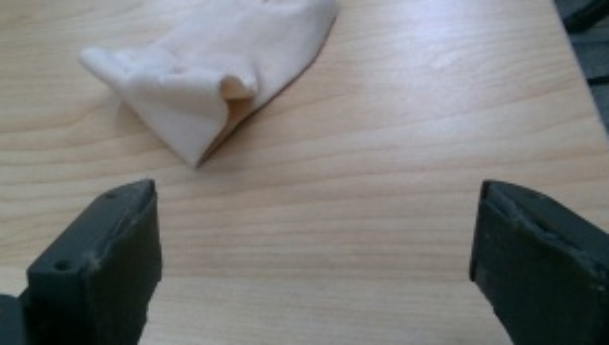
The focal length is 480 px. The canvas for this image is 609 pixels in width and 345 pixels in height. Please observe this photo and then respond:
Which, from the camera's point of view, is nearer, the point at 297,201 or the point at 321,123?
the point at 297,201

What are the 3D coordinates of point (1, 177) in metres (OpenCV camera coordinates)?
(-0.126, 0.002, 0.189)

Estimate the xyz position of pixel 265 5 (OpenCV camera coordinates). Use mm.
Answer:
(-19, -78, 224)

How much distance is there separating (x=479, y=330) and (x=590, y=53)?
4.318ft

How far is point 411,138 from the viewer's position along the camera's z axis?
0.170 meters

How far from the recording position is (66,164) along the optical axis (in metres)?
0.188

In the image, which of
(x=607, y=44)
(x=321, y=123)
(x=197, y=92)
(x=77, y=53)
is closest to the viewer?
(x=197, y=92)

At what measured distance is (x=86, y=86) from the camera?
227 millimetres

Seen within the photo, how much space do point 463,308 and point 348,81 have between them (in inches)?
4.17

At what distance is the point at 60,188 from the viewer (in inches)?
7.03

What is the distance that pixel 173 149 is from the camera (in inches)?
7.06

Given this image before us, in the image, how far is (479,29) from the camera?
210mm

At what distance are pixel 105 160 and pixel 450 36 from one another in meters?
0.154

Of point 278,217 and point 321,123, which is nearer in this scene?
point 278,217

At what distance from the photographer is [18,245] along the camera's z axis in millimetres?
162

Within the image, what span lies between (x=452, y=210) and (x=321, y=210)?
40mm

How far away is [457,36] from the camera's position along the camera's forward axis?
0.685 feet

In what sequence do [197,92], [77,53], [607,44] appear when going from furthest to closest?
[607,44]
[77,53]
[197,92]

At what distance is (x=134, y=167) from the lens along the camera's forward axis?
0.181m

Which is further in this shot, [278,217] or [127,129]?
[127,129]

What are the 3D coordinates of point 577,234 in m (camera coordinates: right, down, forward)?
(0.041, 0.010, 0.074)

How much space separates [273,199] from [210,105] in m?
0.039
